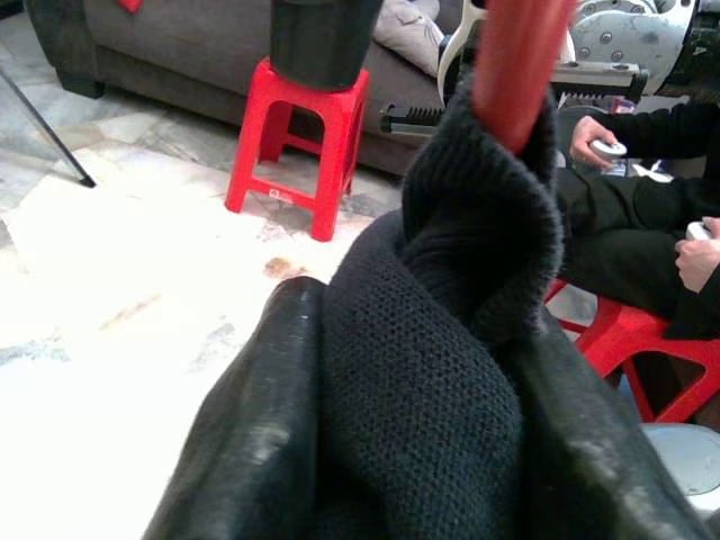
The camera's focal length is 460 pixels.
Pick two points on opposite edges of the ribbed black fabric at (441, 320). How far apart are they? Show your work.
Real size ≈ 3.0 cm
Endpoints: (325, 302), (521, 333)
Apparent size = √((521 − 325)² + (333 − 302)²) = 198 px
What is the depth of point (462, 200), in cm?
6.2
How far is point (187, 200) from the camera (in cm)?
133.4
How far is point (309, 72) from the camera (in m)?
1.111
